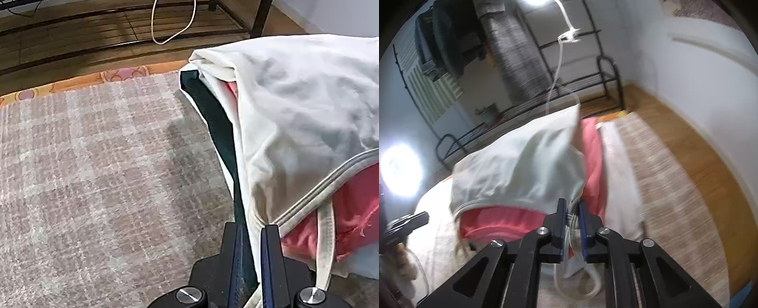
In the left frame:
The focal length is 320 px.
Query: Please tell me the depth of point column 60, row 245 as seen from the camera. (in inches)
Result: 7.8
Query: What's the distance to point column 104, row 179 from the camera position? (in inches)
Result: 9.3
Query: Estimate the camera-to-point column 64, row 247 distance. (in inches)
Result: 7.8
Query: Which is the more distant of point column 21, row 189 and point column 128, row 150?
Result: point column 128, row 150
